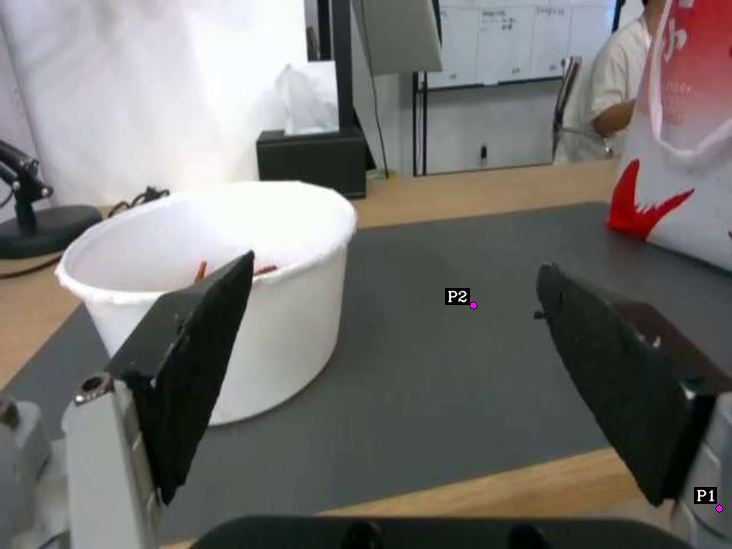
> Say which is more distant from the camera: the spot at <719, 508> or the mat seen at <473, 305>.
the mat seen at <473, 305>
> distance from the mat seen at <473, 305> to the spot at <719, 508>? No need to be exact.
0.32 metres
